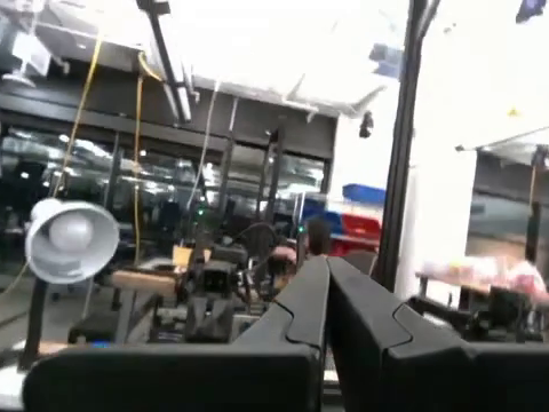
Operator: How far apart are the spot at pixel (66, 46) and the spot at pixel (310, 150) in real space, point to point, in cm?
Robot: Around 259.8 cm
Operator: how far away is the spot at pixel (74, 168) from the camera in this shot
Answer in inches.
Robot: Around 144.4 in
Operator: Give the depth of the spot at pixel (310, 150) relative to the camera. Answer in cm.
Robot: Around 400.5 cm
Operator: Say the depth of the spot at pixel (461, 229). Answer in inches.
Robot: Around 115.1 in
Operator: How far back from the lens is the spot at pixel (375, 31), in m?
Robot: Around 2.663 m
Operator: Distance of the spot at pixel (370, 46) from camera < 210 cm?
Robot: No
